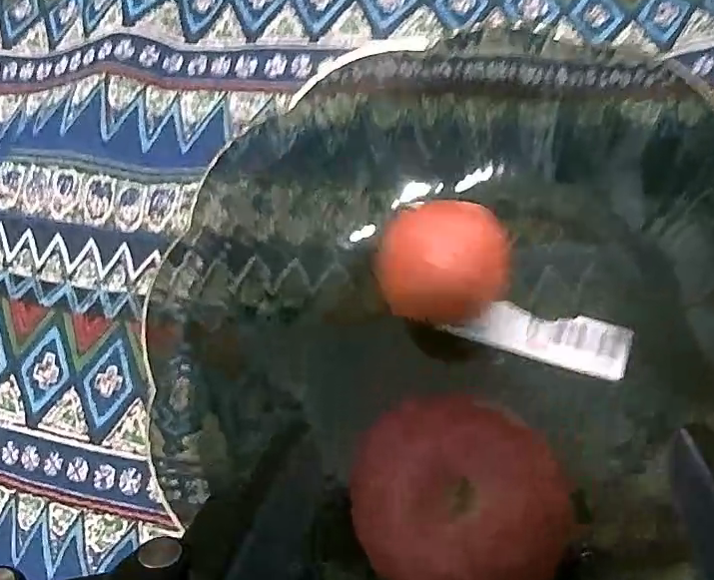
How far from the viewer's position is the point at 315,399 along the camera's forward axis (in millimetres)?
236

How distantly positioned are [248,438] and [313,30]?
20.0 cm

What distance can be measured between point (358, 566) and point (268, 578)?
0.122 m

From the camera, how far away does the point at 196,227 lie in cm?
24.7

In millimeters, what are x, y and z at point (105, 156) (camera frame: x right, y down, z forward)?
(-131, -65, 290)

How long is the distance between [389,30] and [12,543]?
0.302m

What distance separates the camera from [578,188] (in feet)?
0.785

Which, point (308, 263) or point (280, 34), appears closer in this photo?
point (308, 263)

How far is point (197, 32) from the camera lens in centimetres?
30.7

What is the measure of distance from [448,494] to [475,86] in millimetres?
163

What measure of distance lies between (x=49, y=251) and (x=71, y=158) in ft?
0.157

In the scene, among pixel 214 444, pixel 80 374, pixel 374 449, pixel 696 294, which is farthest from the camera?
pixel 80 374

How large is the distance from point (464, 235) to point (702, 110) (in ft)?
0.341

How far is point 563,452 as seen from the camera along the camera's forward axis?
210mm

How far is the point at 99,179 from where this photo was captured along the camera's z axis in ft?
0.943

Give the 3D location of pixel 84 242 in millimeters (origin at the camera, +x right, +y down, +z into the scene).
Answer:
(-136, -22, 281)

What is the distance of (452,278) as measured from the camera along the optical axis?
0.204m

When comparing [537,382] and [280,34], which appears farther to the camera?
[280,34]

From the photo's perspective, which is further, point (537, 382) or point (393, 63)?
point (393, 63)

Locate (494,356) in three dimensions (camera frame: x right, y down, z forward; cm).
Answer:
(5.2, 2.6, 22.9)

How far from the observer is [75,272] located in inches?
10.92

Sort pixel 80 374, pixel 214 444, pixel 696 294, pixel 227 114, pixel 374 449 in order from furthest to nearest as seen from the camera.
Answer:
pixel 227 114
pixel 80 374
pixel 214 444
pixel 696 294
pixel 374 449

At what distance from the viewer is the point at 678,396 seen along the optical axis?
8.00 inches
